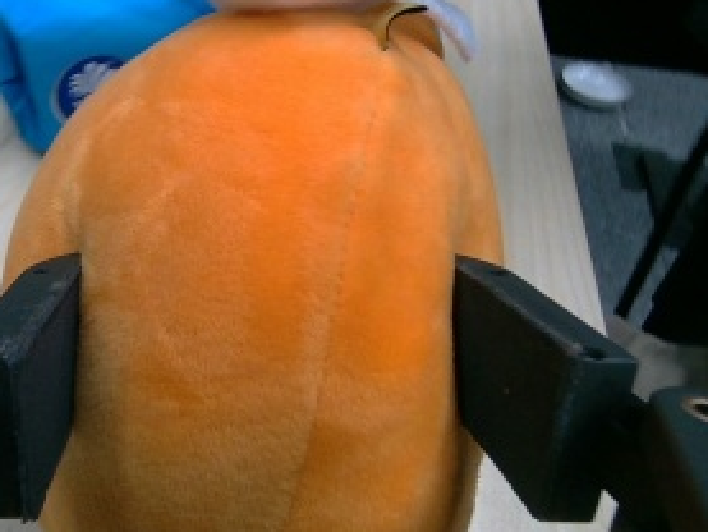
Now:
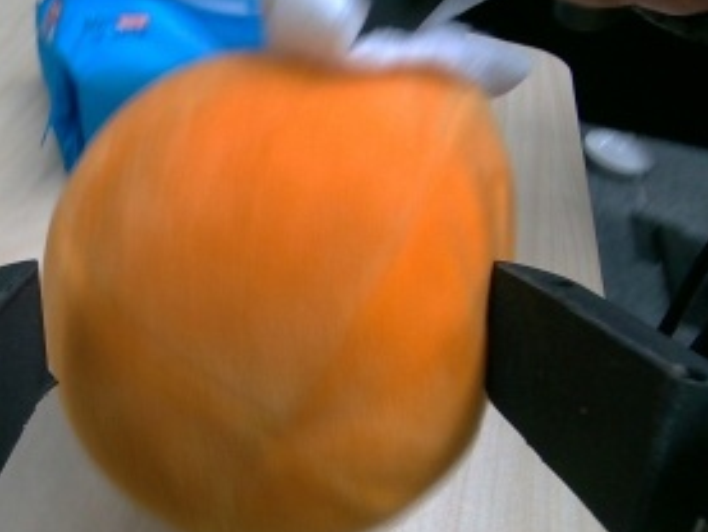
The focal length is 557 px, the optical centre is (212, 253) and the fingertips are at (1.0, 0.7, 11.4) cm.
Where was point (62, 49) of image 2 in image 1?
out of view
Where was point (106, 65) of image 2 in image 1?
[45, 19]
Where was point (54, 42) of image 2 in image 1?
out of view
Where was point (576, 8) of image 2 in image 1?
out of view
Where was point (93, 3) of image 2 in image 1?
out of view
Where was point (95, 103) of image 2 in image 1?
[40, 62]
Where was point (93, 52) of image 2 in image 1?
[30, 6]
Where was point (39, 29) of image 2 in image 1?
out of view
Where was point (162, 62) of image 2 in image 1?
[103, 11]
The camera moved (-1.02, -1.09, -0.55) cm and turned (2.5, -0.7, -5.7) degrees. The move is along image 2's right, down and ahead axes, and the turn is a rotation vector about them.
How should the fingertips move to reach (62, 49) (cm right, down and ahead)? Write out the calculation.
Same point in image 1: out of view, so can't triangulate
Depth by eye ≈ 21.9 cm
Right of the camera = (x - centre x) × depth / focal length = (62 - 212) × 21.9 / 557 = -5.9 cm
Down from the camera = (y - centre y) × depth / focal length = (49 - 253) × 21.9 / 557 = -8.0 cm
Offset = (right, down, depth) - fingertips = (-5.9, -8.0, 21.9) - (1.0, 0.7, 11.4) = (-6.9, -8.7, 10.5) cm
Between the fingers? no
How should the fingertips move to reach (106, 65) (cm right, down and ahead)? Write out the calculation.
Same point in image 1: (45, 19)
Lens distortion: small
Without the rotation = (45, 19) rotated by (-2.5, 0.7, 5.7) degrees = (78, 33)
Parallax in y = 33 - 65 = -32 px
Pixels from centre = 33 - 253 = -220 px
Depth = (focal length × move down - pixels from centre × move ahead) / parallax = (557 × (-1.09) - (-220) × (-0.55)) / (-32) = (-607.13 - 121) / (-32) = -728.13 / (-32) = 22.8 cm
Right of the camera = (x - centre x) × depth / focal length = (106 - 212) × 22.8 / 557 = -4.3 cm
Down from the camera = (y - centre y) × depth / focal length = (65 - 253) × 22.8 / 557 = -7.7 cm
Offset = (right, down, depth) - fingertips = (-4.3, -7.7, 22.8) - (1.0, 0.7, 11.4) = (-5.3, -8.4, 11.4) cm
Between the fingers? no
